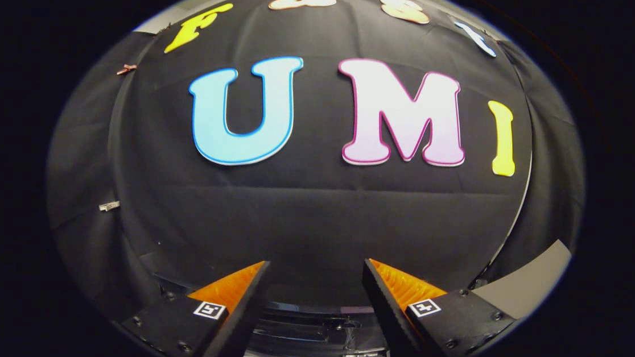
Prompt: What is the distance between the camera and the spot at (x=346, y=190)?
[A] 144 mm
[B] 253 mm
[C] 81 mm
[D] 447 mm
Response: D

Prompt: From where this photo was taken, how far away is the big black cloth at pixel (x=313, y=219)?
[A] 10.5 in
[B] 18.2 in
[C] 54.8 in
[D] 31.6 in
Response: B

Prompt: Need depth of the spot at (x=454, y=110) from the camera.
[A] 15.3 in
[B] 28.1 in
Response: A

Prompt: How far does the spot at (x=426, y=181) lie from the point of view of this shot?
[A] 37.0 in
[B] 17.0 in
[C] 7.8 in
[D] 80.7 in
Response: B

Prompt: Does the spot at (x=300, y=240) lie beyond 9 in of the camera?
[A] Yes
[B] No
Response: A

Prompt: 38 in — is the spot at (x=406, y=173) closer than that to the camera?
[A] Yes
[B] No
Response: A

